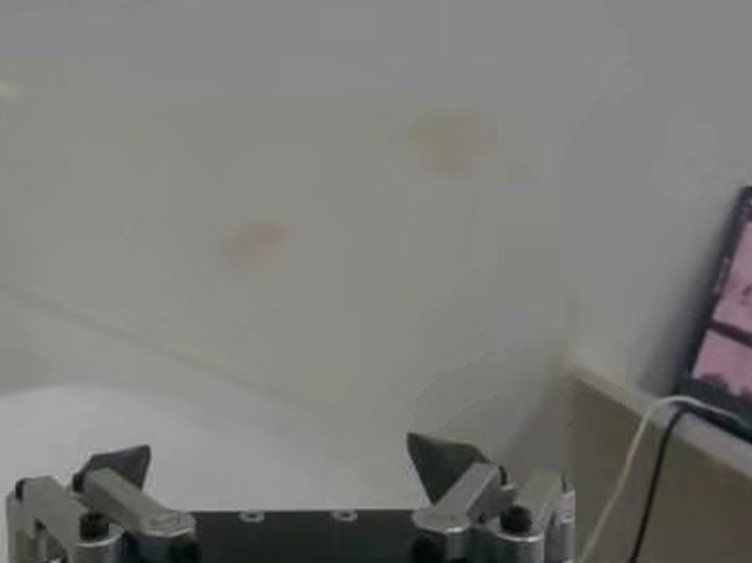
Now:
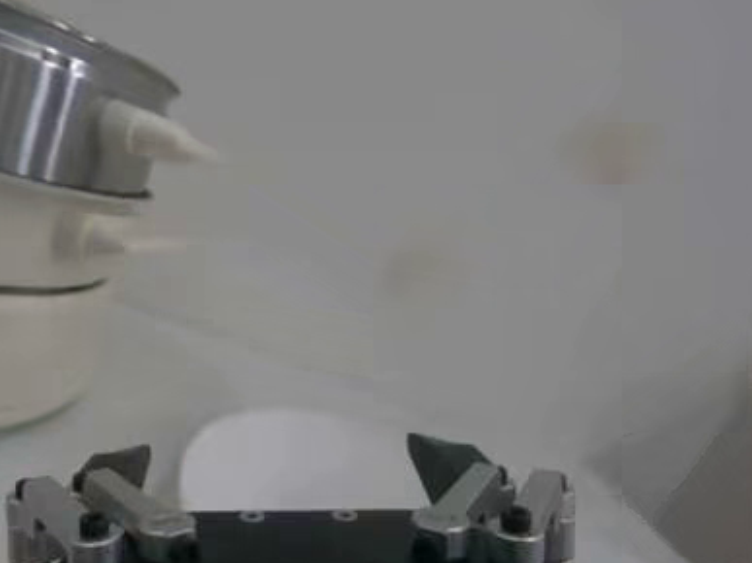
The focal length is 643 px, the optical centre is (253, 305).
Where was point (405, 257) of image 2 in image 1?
[248, 234]
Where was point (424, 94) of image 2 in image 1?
[275, 67]
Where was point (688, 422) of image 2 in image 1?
[505, 406]
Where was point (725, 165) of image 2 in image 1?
[549, 166]
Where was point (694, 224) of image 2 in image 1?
[520, 219]
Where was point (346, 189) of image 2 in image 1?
[191, 159]
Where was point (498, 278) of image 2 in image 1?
[339, 261]
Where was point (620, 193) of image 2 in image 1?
[456, 184]
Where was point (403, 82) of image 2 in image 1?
[254, 53]
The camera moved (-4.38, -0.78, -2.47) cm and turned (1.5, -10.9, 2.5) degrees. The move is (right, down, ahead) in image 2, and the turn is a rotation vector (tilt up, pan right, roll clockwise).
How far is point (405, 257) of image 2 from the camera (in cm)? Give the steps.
In image 1: (248, 234)
Lens distortion: small
With the camera's turn undone = (248, 234) rotated by (-1.5, 10.9, -2.5) degrees = (369, 248)
Disparity in x = 369 - 405 = -36 px
Pixels from centre = 369 - 253 = 116 px
Depth = (focal length * move right - pixels from centre * move ahead) / disparity = (643 * (-4.38) - 116 * (-2.47)) / (-36) = (-2816.34 - (-286.52)) / (-36) = -2529.82 / (-36) = 70.3 cm
